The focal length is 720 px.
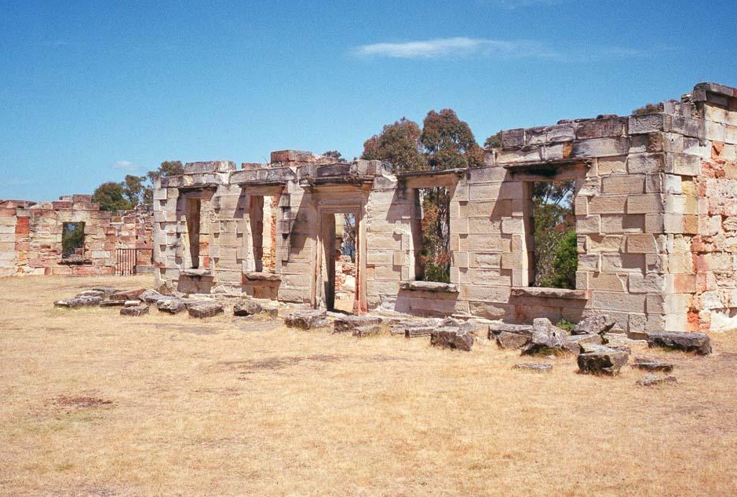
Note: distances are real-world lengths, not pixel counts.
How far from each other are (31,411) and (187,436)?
209 centimetres

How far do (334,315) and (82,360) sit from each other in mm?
6068

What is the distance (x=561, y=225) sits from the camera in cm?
2757

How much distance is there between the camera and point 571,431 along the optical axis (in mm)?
6733

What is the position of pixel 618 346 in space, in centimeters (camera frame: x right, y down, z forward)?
(387, 151, 1099)

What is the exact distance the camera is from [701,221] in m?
12.2

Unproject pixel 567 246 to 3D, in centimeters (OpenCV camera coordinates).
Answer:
(489, -6, 1748)

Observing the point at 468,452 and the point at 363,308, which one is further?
the point at 363,308

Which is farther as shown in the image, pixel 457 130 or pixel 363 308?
pixel 457 130

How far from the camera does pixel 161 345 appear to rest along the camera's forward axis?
40.5 feet

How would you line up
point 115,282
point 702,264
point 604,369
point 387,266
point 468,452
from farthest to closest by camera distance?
1. point 115,282
2. point 387,266
3. point 702,264
4. point 604,369
5. point 468,452

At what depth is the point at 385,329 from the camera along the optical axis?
1349 cm

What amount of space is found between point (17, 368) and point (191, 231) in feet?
34.9

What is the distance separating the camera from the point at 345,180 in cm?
1594

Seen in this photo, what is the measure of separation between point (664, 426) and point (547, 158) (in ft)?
23.1

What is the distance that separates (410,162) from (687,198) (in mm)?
23150

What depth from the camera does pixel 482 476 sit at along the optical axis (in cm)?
563

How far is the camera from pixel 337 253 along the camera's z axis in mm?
23361

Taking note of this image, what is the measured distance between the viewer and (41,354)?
444 inches

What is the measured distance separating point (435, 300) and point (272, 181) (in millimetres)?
5545

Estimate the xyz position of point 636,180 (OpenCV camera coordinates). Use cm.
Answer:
(449, -114, 1183)

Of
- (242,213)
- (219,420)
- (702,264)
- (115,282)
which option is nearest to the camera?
(219,420)
